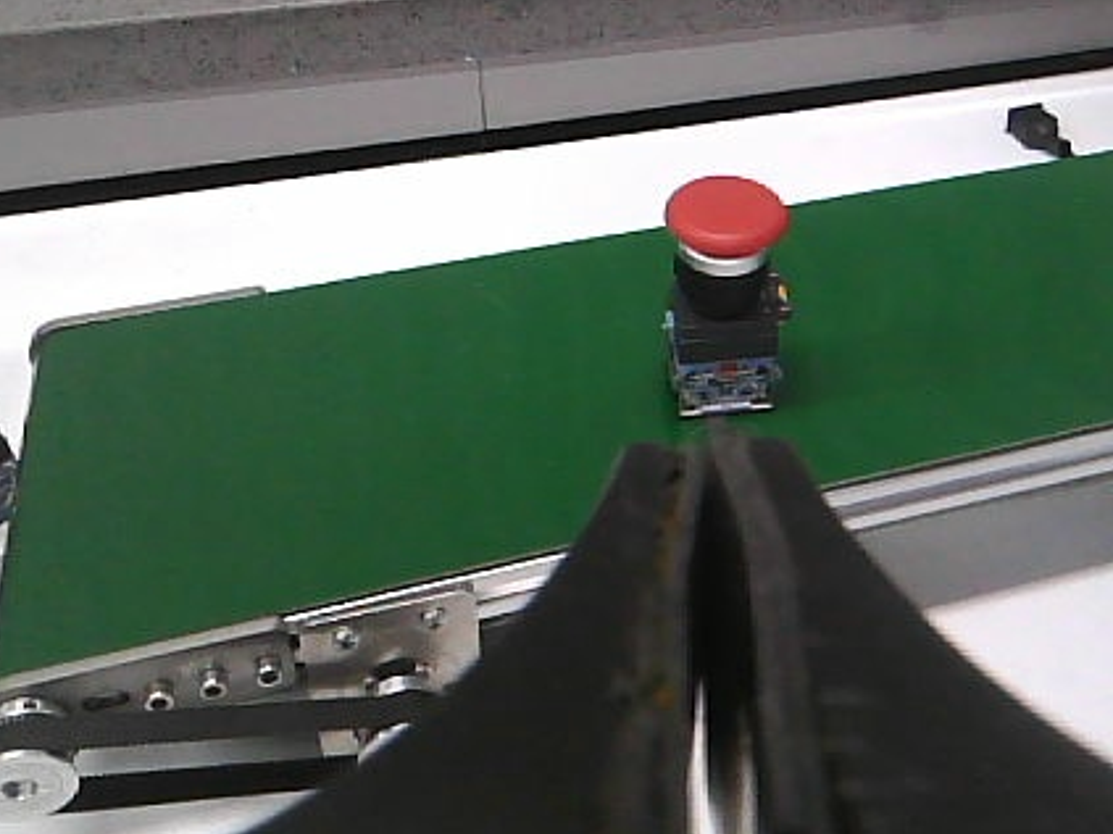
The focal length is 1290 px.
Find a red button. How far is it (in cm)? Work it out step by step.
Location: (727, 217)
Opposite edges: (667, 217), (788, 217)
Size in the image = 788 − 667 = 121 px
Real size ≈ 3.6 cm
Distance from the camera = focal length × real size / size in the image = 1290 × 3.6 / 121 = 38.4 cm
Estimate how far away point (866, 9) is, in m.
0.688
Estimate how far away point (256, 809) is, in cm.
38.5
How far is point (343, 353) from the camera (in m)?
0.452
